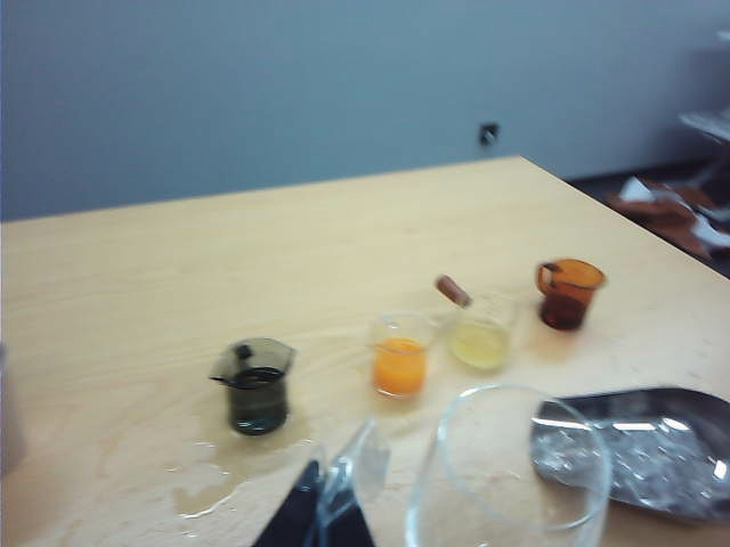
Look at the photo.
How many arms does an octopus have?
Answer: An octopus has eight arms.
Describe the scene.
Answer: A light wooden table stands against a blue-grey wall, with several small cups of differently coloured liquids on it. A large clear glass and a metal scoop or tray of ice are in the foreground, near the gripper. Some liquid has spilled on the tabletop.
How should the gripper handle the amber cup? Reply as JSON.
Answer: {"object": "amber cup", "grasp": "by the handle or around the sides", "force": "gentle", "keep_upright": true, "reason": "it holds liquid that could spill"}
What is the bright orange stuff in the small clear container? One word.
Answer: Liquid
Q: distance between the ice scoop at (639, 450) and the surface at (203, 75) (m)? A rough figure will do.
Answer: About 1.6m
